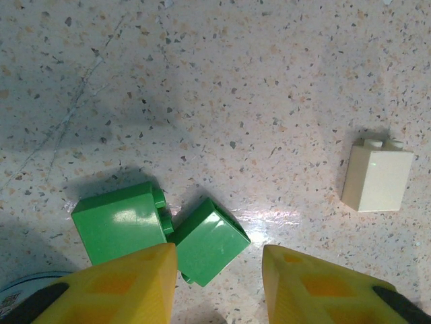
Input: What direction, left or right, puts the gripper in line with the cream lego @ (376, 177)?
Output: Right for the cream lego @ (376, 177).
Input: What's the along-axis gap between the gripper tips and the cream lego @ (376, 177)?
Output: About 67 millimeters, forward only.
